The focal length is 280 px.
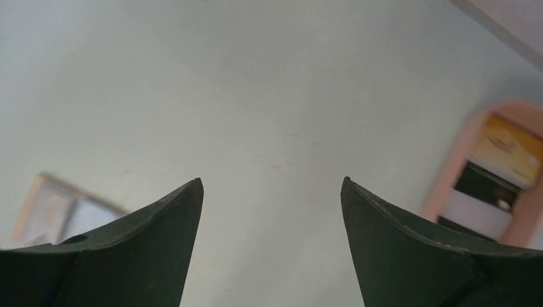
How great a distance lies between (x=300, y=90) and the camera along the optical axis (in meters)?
0.37

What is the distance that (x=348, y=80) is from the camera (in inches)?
14.20

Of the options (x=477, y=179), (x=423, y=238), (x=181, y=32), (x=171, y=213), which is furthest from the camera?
(x=181, y=32)

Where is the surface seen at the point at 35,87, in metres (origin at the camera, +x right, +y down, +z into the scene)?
(-0.355, -0.099, 0.407)

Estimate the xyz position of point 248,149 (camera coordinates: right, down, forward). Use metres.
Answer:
(-0.035, -0.006, 0.373)

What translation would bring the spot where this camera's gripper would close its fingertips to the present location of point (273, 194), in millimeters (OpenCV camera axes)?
(1, 37, 219)

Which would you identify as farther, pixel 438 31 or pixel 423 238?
pixel 438 31

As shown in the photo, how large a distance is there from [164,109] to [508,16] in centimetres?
44.4

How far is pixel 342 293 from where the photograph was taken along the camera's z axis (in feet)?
1.17

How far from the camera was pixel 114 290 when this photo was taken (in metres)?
0.07

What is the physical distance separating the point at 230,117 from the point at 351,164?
17.3 centimetres

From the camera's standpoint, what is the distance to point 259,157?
1.219 ft

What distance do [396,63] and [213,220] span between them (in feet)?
1.05

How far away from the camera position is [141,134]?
15.30 inches

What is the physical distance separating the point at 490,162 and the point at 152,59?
0.46 metres

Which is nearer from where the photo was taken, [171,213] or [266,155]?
[171,213]

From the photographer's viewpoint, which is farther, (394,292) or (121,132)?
(121,132)

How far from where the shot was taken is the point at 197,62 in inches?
15.04

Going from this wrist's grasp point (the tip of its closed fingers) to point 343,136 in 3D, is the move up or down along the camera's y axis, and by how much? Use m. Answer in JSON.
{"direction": "up", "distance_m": 0.039}

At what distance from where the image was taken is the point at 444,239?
0.07 m

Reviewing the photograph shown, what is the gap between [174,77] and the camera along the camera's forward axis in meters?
0.39

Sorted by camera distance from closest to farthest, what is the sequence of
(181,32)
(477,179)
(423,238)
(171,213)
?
(423,238) < (171,213) < (477,179) < (181,32)

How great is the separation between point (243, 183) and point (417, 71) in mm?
269

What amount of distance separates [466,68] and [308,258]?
0.32 metres

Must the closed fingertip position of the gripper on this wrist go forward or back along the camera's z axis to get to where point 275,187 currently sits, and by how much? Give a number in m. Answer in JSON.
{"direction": "forward", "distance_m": 0.219}

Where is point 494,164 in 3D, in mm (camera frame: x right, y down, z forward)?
(267, 13, 331)

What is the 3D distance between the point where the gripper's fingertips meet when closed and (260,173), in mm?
222
